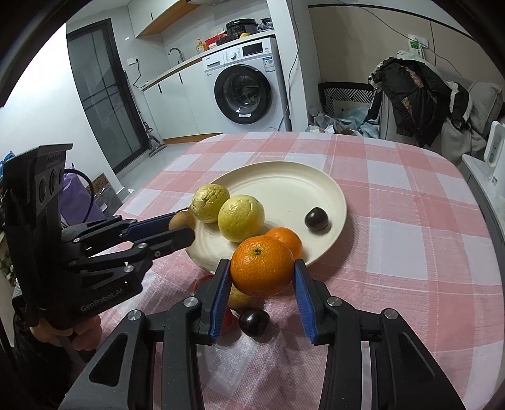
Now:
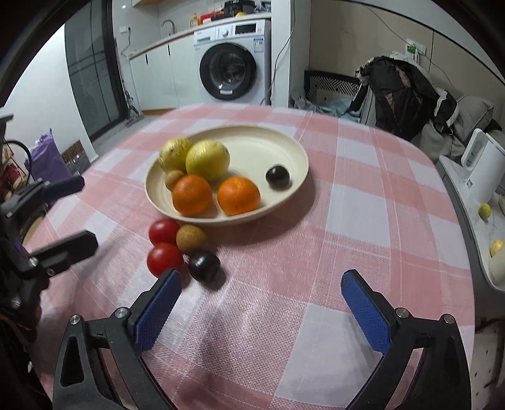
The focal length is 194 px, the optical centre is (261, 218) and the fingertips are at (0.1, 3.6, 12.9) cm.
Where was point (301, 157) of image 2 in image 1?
[336, 193]
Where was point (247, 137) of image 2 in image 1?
[279, 175]
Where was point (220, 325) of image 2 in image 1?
[272, 373]
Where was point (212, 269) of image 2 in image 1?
[262, 324]
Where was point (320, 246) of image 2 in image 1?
[362, 289]
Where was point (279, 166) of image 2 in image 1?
[317, 208]
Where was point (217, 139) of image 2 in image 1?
[248, 179]
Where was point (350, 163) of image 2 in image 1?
[383, 191]
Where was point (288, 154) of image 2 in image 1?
[322, 191]
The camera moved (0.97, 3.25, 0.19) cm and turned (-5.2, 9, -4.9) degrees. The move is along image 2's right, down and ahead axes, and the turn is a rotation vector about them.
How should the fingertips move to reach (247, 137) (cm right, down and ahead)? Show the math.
In image 1: (279, 175)
Lens distortion: too large to triangulate
Depth ≈ 27.9 cm
Right of the camera ≈ -2.2 cm
Down from the camera ≈ -12.4 cm
From the fingertips = (right, down, depth) − fingertips = (-2.2, -12.4, 27.9) − (0.1, 3.6, 12.9) = (-2.3, -16.0, 15.0) cm
Would closing now pinch that exact spot? no
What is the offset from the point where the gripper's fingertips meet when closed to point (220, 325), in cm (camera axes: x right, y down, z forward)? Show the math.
In image 1: (272, 373)
Lens distortion: too large to triangulate
Depth ≈ 12.6 cm
Right of the camera ≈ -3.1 cm
Down from the camera ≈ 8.0 cm
From the fingertips = (right, down, depth) − fingertips = (-3.1, 8.0, 12.6) − (0.1, 3.6, 12.9) = (-3.2, 4.4, -0.3) cm
Would closing now pinch that exact spot? no
